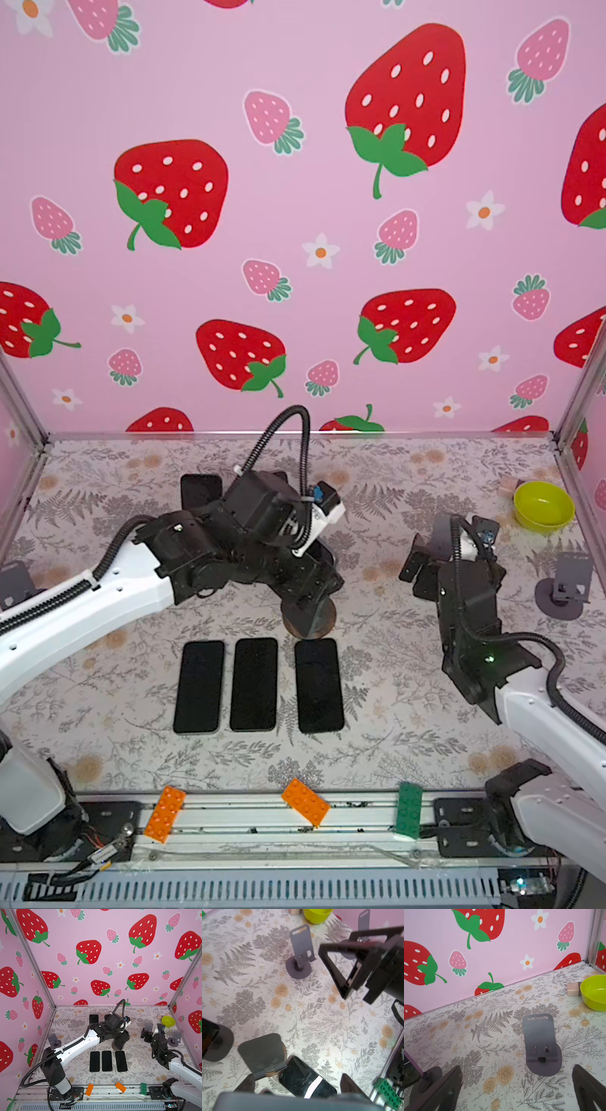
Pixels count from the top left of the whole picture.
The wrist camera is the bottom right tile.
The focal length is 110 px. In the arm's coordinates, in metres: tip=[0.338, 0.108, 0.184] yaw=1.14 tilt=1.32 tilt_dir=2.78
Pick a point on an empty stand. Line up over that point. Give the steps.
Empty stand: at (539, 1042)
Going straight down, the gripper lands at: (540, 1109)
Offset right in the picture ≈ 0.021 m
Offset up in the picture ≈ 0.082 m
Picture right, in the arm's axes = (cos(yaw), sin(yaw)) = (cos(1.14), sin(1.14)) = (0.418, 0.909)
Picture up, in the arm's axes = (-sin(yaw), cos(yaw)) = (-0.909, 0.418)
Move = offset right × picture right + offset up × picture up = 0.021 × (0.418, 0.909) + 0.082 × (-0.909, 0.418) = (-0.066, 0.053) m
Target = tip + move = (0.338, 0.108) + (-0.066, 0.053) = (0.272, 0.161) m
Distance to move = √((-0.066)² + 0.053²) = 0.085 m
Lined up already (within 0.02 m)? 0.085 ≥ 0.02, so no
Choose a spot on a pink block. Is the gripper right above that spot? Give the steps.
Pink block: at (573, 988)
Going straight down, the gripper lands at: (540, 1109)
Offset right in the picture ≈ 0.150 m
Offset up in the picture ≈ 0.262 m
Picture right, in the arm's axes = (cos(yaw), sin(yaw)) = (cos(1.14), sin(1.14)) = (0.418, 0.909)
Picture up, in the arm's axes = (-sin(yaw), cos(yaw)) = (-0.909, 0.418)
Move = offset right × picture right + offset up × picture up = 0.150 × (0.418, 0.909) + 0.262 × (-0.909, 0.418) = (-0.175, 0.246) m
Target = tip + move = (0.338, 0.108) + (-0.175, 0.246) = (0.163, 0.354) m
Distance to move = √((-0.175)² + 0.246²) = 0.302 m
Lined up (within 0.02 m)? 0.302 ≥ 0.02, so no
